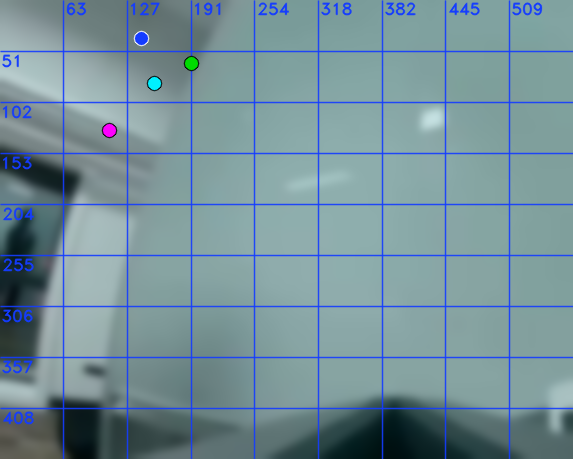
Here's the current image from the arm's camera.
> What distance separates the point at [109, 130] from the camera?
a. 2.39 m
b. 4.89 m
a
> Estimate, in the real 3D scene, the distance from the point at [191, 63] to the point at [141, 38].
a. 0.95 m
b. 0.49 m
b
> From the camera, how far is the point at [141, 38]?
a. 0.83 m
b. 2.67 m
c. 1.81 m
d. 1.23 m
b
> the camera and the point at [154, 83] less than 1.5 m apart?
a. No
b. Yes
a
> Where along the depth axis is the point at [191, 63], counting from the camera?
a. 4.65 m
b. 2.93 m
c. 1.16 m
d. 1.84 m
b
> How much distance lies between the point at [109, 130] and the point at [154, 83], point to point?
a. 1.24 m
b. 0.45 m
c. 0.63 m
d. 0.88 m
c
